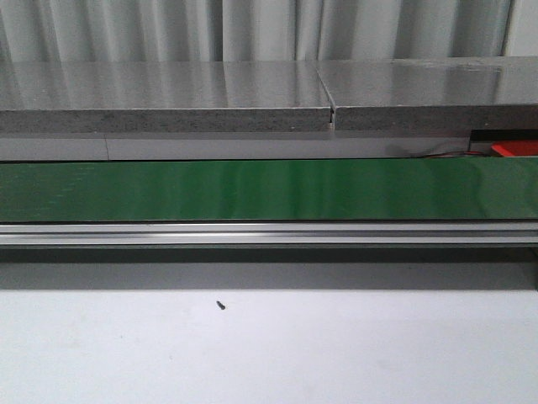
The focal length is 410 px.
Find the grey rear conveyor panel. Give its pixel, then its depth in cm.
(161, 146), 68.9 cm
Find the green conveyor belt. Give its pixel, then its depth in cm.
(419, 188), 41.4 cm
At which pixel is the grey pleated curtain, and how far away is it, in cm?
(32, 31), 127.3 cm
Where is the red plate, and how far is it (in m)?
(507, 148), 0.655 m
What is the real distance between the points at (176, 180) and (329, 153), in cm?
31.4
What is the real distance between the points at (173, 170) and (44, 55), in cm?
113.2
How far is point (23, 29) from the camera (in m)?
1.251
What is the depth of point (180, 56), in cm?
129.5
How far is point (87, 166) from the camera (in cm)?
48.6
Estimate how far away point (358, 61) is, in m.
1.253
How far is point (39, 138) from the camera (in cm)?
69.2
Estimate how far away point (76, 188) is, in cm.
43.0
